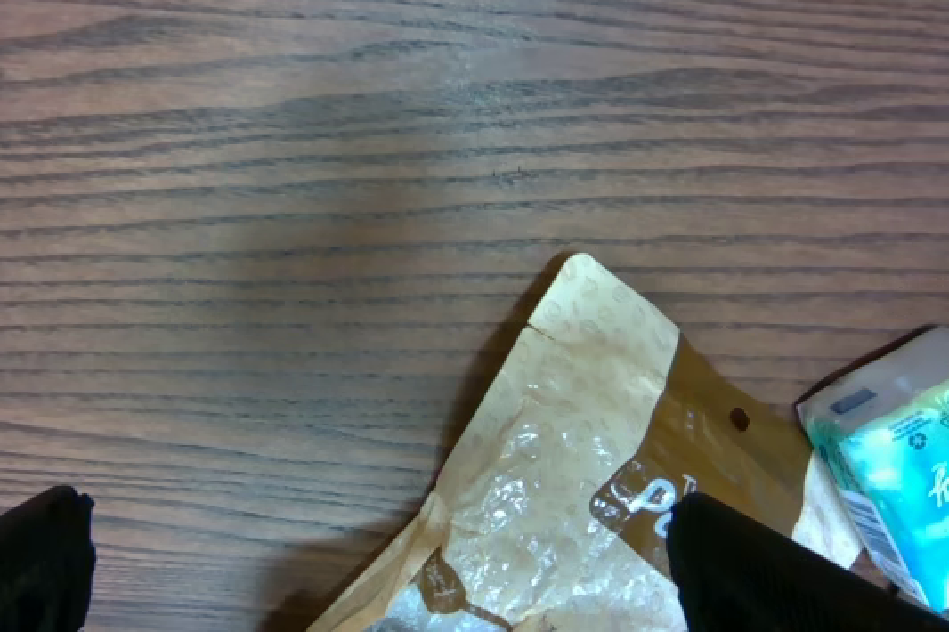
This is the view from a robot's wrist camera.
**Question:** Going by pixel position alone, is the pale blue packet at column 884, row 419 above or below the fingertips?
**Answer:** In the image, the pale blue packet at column 884, row 419 is above the fingertips.

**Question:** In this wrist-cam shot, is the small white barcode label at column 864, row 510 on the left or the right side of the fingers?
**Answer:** The answer is right.

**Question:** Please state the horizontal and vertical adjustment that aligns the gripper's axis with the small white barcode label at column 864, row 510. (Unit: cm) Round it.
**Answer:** You'd move 15 cm to the right and 6 cm down.

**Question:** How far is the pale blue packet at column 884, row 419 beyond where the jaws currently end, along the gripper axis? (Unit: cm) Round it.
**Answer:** About 7 cm.

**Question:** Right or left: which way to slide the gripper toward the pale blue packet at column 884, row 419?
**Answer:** Right, no doubt.

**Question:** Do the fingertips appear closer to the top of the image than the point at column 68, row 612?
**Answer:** Yes.

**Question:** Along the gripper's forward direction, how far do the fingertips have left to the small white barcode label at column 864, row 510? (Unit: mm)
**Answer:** I'd say 66 mm.

